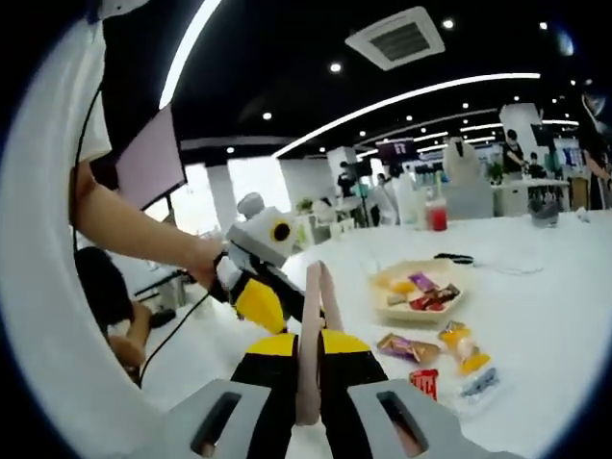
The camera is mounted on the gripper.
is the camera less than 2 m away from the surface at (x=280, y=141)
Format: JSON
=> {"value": false}
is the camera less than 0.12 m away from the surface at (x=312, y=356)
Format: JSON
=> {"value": true}
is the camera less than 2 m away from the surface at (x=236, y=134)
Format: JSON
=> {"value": false}
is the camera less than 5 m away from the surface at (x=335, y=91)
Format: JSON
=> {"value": true}
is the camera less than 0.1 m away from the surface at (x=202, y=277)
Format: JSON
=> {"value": false}
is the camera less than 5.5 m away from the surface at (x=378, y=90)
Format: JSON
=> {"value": true}
